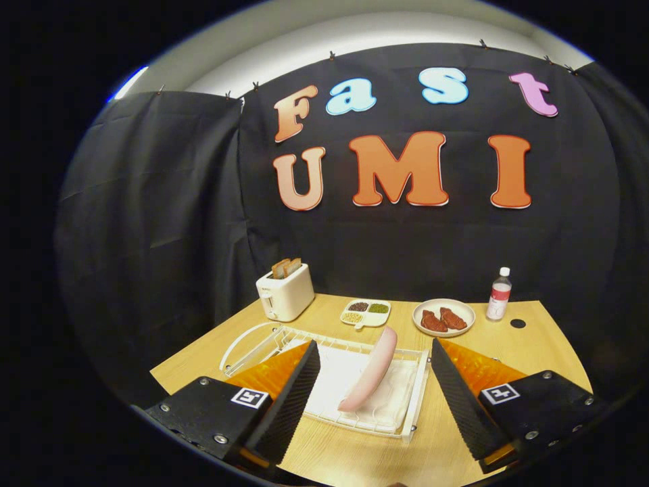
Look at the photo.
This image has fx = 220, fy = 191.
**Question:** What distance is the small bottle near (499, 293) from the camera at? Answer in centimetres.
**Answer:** That's 44.9 cm.

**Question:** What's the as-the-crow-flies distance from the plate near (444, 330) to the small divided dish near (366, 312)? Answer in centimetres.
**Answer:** About 25.3 cm apart.

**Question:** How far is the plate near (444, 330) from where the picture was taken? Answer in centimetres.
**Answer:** I'd estimate 48.3 cm.

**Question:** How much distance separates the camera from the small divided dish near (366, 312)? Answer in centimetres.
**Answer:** 65.9 cm, roughly.

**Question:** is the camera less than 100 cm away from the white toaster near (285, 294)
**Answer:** yes

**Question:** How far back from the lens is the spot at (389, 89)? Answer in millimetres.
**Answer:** I'd estimate 598 mm.

